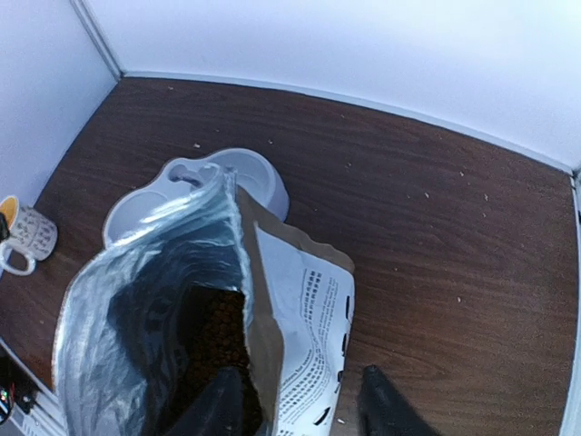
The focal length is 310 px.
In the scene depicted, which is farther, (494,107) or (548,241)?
(494,107)

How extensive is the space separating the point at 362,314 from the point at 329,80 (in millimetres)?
434

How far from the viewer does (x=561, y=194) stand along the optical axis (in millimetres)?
448

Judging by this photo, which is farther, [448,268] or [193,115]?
[193,115]

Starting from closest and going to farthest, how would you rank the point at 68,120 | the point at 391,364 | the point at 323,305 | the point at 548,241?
the point at 323,305
the point at 391,364
the point at 548,241
the point at 68,120

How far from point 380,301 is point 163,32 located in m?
0.688

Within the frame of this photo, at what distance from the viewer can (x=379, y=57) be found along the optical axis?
478 millimetres

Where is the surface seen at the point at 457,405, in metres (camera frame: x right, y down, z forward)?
(0.223, 0.259, 0.326)

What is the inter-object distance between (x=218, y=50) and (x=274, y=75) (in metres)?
0.135

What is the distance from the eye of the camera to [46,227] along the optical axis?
17.74 inches

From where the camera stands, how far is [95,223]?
490mm

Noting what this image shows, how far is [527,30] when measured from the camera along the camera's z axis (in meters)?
0.316

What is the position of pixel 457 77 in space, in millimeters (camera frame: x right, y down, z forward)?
(284, -241, 449)

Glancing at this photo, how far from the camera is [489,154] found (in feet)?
1.625

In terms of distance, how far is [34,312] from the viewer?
1.369 feet

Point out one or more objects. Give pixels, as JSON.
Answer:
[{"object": "kibble", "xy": [213, 337]}]

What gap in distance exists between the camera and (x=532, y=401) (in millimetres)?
306

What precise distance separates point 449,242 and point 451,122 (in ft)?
0.848
